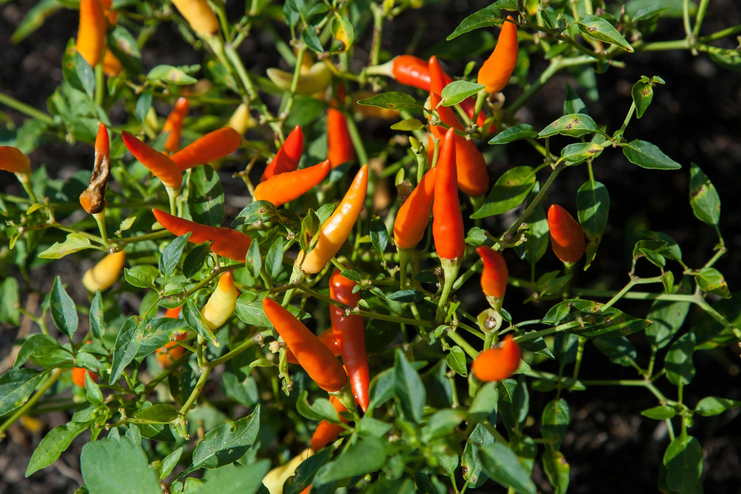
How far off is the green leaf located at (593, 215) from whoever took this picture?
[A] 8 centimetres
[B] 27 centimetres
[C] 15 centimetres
B
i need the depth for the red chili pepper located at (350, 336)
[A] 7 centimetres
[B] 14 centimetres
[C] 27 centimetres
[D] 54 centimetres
C
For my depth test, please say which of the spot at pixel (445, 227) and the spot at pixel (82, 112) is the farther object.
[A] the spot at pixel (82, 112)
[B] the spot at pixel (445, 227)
A
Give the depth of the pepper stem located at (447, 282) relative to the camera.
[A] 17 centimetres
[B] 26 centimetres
B
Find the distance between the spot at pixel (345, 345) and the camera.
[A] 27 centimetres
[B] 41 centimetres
A
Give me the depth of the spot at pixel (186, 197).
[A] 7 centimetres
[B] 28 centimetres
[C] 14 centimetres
B
